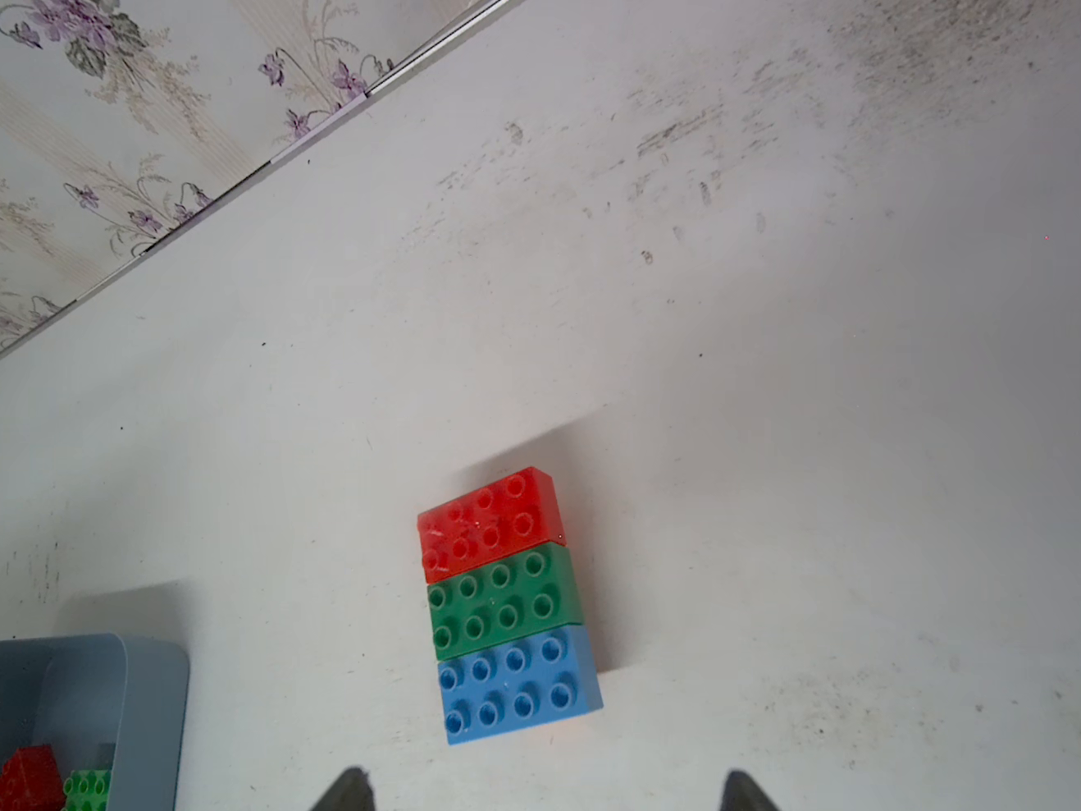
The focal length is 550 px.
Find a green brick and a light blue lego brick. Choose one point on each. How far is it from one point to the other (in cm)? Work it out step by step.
Green brick: pixel (508, 600), depth ≈ 23.0 cm
Light blue lego brick: pixel (520, 685), depth ≈ 21.9 cm
Gap in the image plane ≈ 3.0 cm
Depth gap = 23.0 - 21.9 = 1.1 cm
Total distance = √(gap in the image plane² + depth gap²) = √(3.0² + 1.1²) = 3.2 cm
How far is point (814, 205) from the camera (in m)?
0.254
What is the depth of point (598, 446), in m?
0.270
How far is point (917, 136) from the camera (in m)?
0.241
